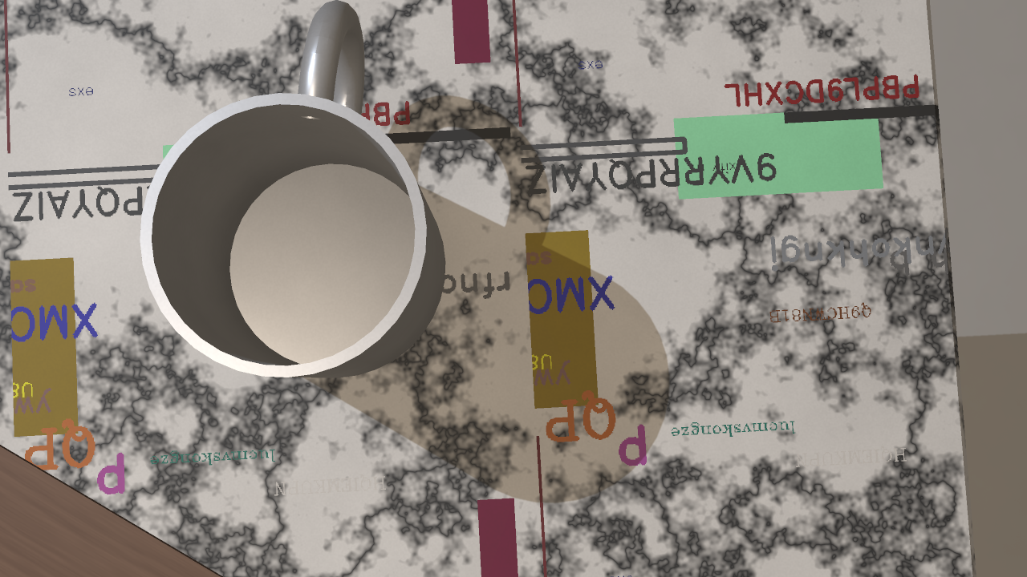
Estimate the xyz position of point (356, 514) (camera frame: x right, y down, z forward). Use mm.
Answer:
(-52, 75, 402)

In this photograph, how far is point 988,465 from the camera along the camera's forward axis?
1.31m

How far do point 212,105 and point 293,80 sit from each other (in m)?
0.03

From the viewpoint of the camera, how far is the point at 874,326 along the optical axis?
40.7 cm

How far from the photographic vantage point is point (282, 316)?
1.321ft

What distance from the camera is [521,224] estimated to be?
409mm

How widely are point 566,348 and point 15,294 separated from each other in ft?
0.61

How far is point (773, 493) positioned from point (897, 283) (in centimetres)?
8.2

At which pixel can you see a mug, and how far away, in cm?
(294,226), 40.5 cm

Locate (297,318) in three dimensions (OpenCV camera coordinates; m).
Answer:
(-0.071, 0.010, 0.403)

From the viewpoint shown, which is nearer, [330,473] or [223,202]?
[223,202]

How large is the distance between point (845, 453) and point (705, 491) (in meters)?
0.05

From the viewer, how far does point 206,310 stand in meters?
0.35

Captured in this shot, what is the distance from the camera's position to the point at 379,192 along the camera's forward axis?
0.41 m

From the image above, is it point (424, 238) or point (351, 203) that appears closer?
point (424, 238)

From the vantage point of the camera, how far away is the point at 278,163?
1.270 ft

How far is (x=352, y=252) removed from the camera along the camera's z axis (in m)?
0.40

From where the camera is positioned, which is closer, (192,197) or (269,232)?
(192,197)
